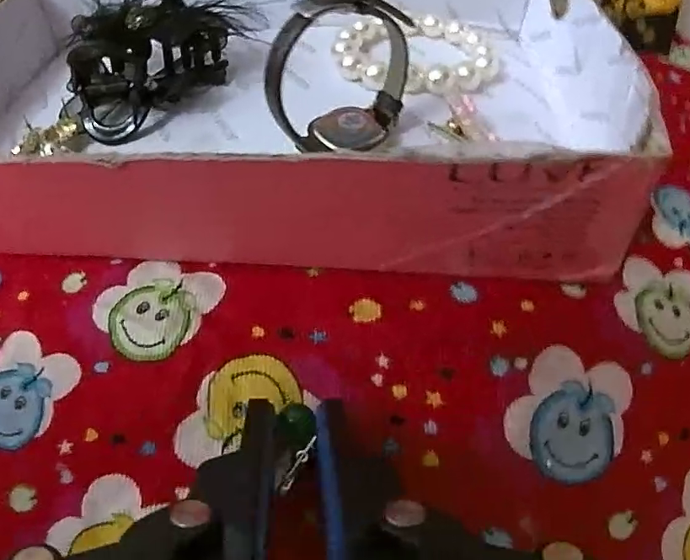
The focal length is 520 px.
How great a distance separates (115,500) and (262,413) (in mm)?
47

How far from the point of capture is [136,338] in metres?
0.141

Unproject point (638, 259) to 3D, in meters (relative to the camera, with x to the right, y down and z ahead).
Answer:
(0.102, -0.007, 0.158)

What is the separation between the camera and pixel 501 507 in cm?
11.5

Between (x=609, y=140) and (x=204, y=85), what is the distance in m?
0.171

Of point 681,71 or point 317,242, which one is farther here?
point 681,71

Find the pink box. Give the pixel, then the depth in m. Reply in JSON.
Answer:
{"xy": [257, 215], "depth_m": 0.137}

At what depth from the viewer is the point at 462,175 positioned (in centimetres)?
11.9

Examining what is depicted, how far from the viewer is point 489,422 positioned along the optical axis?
128mm

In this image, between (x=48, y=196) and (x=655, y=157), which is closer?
(x=655, y=157)

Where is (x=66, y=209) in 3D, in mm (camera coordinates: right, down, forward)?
(-84, -22, 139)

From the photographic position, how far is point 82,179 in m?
0.127

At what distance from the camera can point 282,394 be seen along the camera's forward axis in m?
0.133

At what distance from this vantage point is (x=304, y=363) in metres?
0.138

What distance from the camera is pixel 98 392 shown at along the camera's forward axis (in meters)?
0.131

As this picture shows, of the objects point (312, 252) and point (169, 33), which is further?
point (169, 33)

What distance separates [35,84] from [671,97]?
1.130ft

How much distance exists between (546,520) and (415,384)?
51 millimetres
